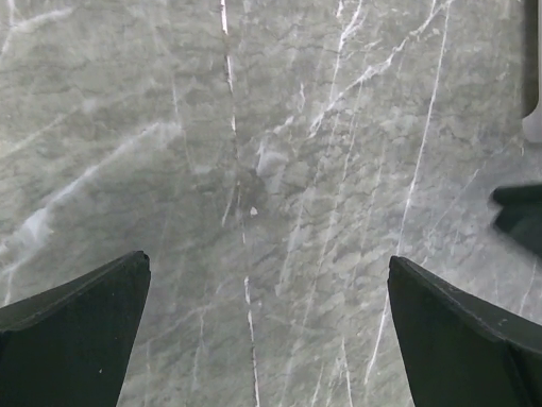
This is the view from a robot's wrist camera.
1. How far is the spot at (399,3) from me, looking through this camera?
328 mm.
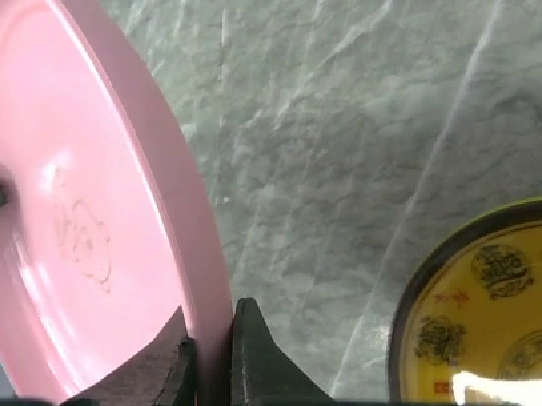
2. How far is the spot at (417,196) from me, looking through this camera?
259 mm.
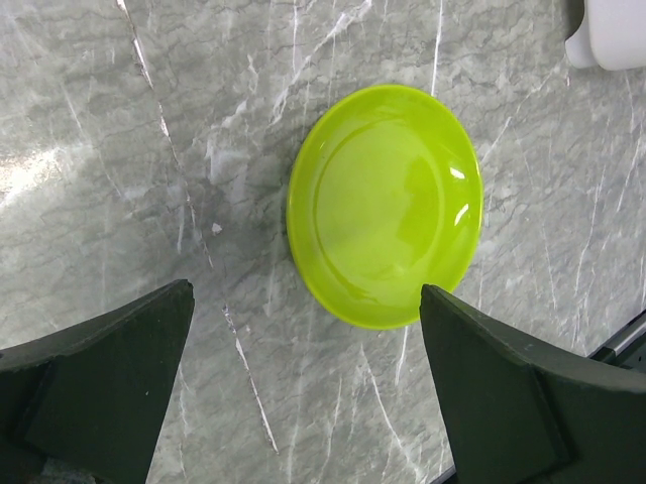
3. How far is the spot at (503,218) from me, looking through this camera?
321 mm.
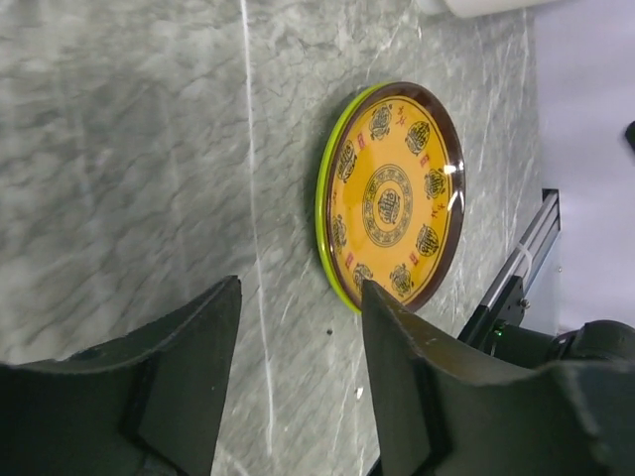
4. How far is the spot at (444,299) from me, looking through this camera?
360 mm.
